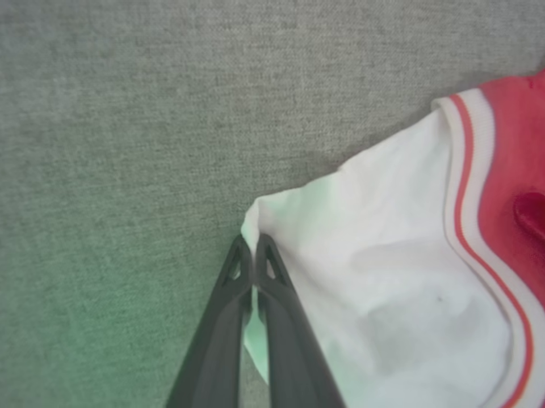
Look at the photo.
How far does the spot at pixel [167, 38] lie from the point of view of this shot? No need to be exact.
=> roughly 8cm
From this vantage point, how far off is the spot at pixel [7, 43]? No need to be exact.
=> roughly 7cm
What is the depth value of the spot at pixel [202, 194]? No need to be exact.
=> roughly 9cm
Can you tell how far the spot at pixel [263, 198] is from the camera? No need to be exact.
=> roughly 9cm
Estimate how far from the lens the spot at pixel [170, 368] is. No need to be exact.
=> roughly 10cm
